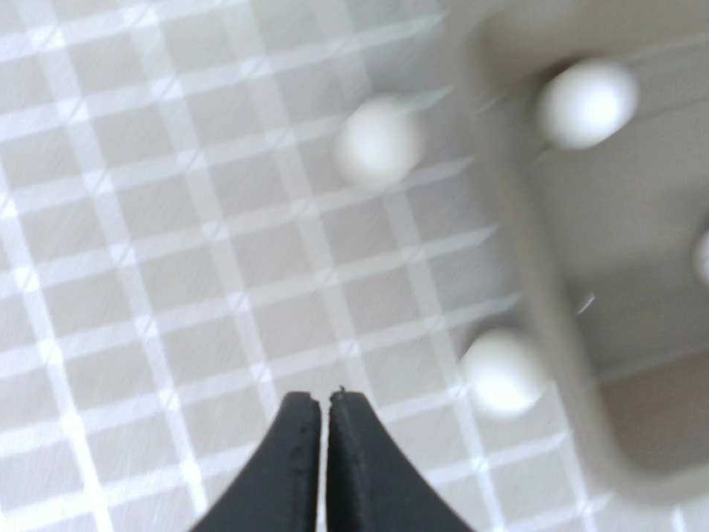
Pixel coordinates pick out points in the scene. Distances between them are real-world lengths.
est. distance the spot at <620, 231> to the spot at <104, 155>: 26 centimetres
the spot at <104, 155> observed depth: 32 centimetres
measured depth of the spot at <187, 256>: 32 centimetres
